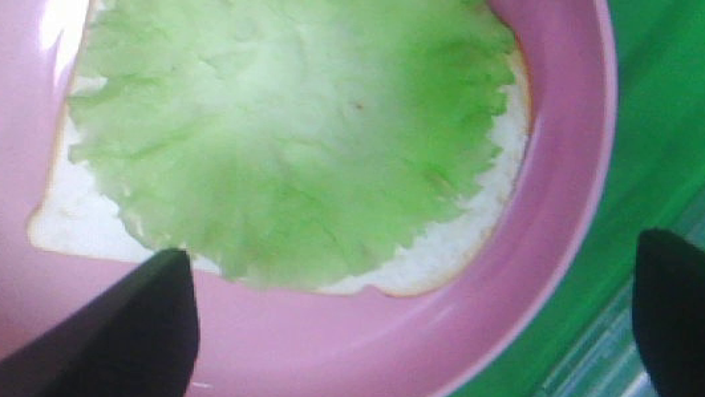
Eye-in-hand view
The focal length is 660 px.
if the gripper shifts left, is it moving away from the plate near <302, 373>? Answer: no
Is the gripper to the left or right of the bread slice near <77, 221> in the image? Answer: right
Relative to the plate near <302, 373>, is the bread slice near <77, 221> up or down in the image? Answer: up
